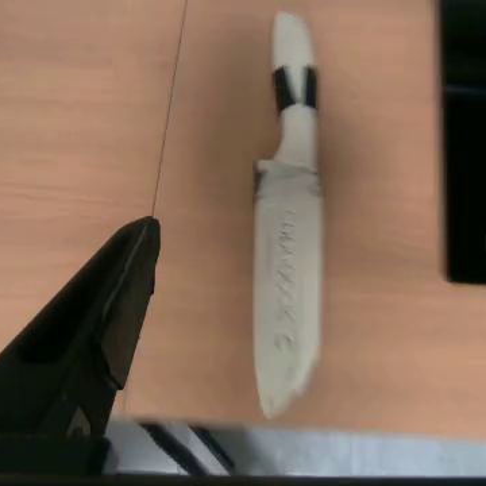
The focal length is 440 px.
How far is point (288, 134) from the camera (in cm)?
30.9
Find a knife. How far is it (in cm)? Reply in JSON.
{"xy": [288, 270], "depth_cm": 28.4}
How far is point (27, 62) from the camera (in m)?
0.34
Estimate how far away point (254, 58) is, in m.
0.35
